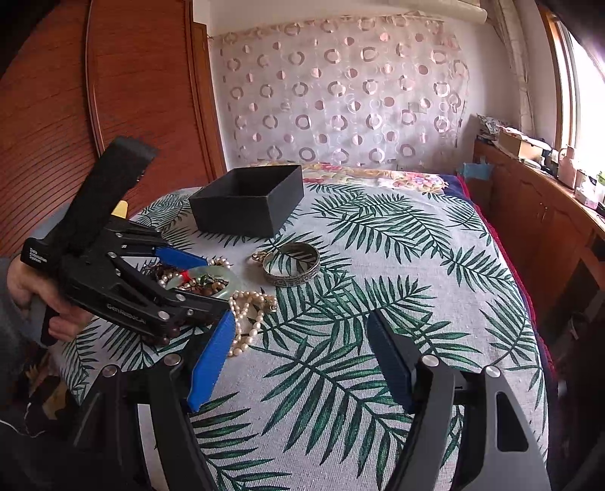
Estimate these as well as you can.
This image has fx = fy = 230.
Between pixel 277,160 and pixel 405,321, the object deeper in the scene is pixel 277,160.
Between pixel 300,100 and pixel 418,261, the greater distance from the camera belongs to pixel 300,100.
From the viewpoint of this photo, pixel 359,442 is 0.10 meters away.
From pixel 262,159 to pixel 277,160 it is 0.16 meters.
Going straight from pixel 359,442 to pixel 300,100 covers 2.26 meters.
